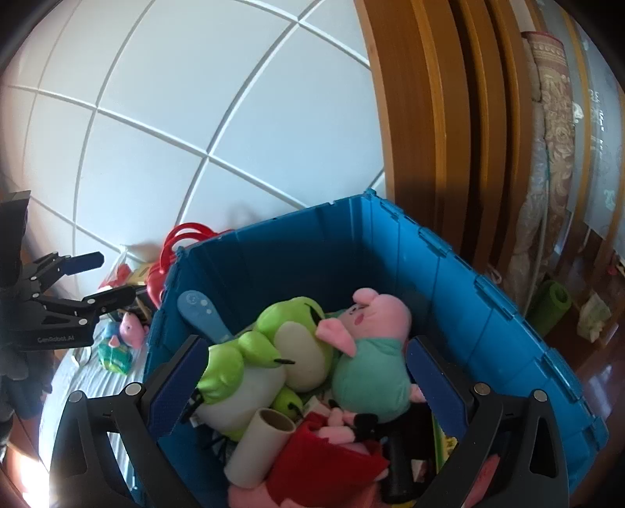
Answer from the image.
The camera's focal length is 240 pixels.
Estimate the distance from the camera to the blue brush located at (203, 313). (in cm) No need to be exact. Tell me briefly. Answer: Roughly 34cm from the viewpoint.
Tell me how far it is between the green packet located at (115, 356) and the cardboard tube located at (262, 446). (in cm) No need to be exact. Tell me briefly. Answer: Straight line: 67cm.
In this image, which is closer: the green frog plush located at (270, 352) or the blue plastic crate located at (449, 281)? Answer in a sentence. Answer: It looks like the green frog plush is nearer.
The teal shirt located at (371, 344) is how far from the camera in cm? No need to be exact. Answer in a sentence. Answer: It's about 28cm away.
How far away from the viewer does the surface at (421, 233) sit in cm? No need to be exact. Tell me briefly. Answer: 31cm, roughly.
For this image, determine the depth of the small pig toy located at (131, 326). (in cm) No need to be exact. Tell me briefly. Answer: Estimated at 61cm.
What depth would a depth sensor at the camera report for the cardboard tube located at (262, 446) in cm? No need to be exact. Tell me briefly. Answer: Somewhere near 19cm.
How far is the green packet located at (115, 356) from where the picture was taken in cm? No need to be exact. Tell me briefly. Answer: Depth: 55cm.
